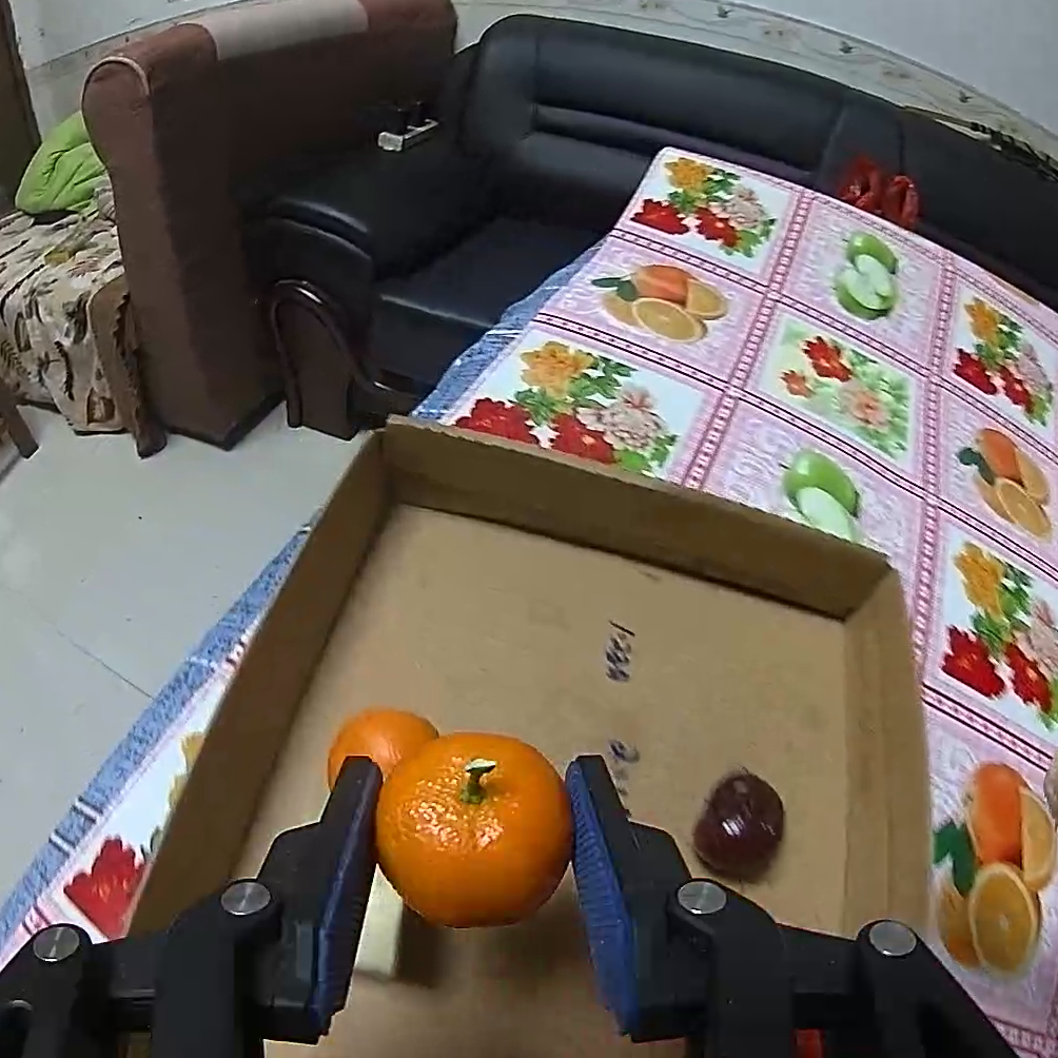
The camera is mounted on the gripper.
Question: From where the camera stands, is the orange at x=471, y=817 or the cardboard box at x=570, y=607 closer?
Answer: The orange

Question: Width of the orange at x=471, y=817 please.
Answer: 3.3cm

